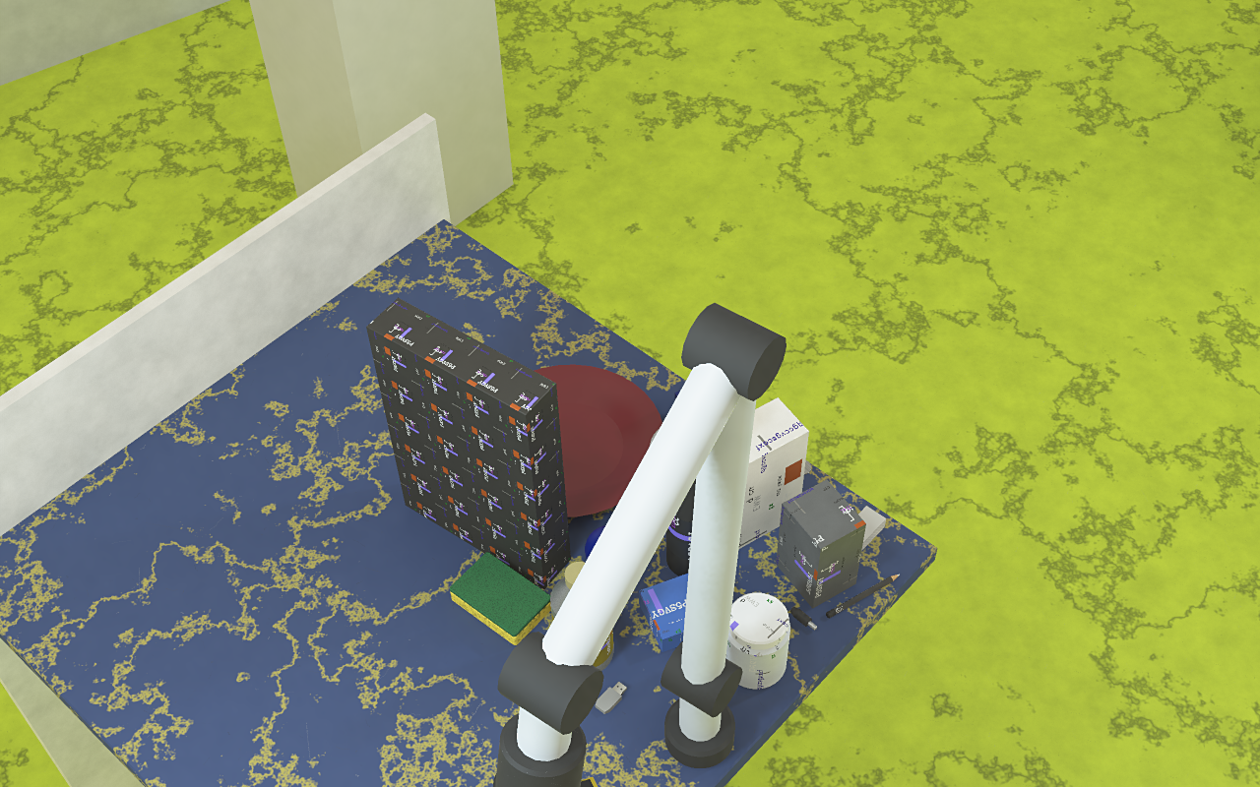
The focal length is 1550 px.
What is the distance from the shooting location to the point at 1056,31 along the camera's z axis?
376.7 centimetres

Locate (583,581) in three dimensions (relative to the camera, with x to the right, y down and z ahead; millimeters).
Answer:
(-37, 148, 1211)

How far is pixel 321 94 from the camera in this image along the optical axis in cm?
298.0

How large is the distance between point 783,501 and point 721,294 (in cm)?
144.8

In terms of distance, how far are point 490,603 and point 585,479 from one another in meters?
0.217

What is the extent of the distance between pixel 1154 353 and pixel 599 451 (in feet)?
5.267

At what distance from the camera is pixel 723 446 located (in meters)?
1.279

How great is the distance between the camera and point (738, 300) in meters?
3.209

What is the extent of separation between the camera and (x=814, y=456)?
9.658 ft

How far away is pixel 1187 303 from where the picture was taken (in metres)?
3.182

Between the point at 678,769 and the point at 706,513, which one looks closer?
the point at 706,513

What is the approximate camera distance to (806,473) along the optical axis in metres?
1.899

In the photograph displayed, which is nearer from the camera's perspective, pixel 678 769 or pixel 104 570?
pixel 678 769

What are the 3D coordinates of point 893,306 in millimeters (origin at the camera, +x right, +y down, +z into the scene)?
(543, -180, 3191)

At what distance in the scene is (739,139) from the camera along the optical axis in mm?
3534

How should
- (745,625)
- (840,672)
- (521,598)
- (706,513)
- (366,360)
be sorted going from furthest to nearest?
(840,672)
(366,360)
(521,598)
(745,625)
(706,513)

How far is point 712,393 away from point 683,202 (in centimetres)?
223.8
